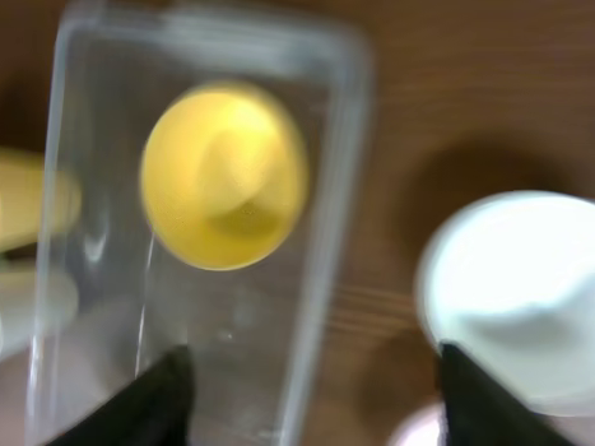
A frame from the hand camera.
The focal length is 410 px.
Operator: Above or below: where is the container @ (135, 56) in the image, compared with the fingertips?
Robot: above
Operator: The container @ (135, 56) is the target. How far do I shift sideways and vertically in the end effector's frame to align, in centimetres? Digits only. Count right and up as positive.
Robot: (-15.1, 4.8)
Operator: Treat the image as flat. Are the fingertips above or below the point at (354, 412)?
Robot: above
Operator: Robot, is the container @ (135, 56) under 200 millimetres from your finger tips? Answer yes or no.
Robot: no
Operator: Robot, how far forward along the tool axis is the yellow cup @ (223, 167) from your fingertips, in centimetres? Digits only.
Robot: 24.8
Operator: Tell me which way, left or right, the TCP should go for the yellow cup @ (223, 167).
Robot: left
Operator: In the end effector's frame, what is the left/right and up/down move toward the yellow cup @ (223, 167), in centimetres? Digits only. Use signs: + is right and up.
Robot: (-6.8, -3.3)
